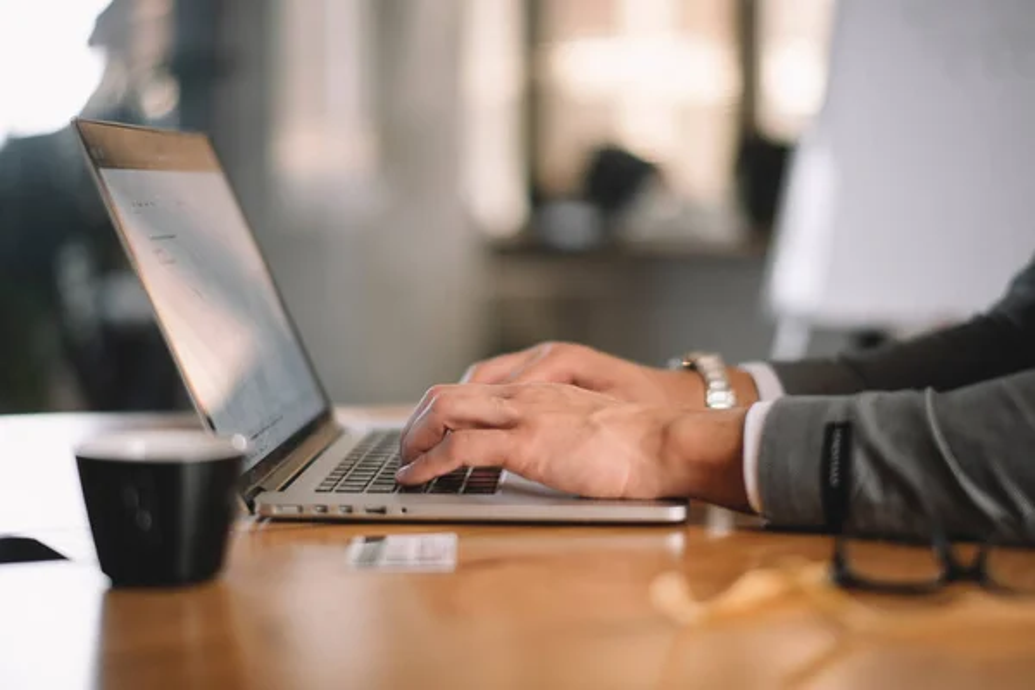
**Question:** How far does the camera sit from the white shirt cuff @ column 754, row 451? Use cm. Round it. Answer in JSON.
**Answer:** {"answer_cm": 109}

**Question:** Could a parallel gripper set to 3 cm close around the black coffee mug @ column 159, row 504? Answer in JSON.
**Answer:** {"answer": false}

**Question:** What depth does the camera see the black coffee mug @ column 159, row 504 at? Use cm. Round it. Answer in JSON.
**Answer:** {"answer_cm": 96}

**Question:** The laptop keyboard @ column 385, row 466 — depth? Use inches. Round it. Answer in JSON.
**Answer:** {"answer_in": 49}

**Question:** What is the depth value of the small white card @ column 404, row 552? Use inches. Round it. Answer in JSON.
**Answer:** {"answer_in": 41}

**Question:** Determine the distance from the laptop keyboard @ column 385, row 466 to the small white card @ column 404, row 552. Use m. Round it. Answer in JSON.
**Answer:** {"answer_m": 0.20}

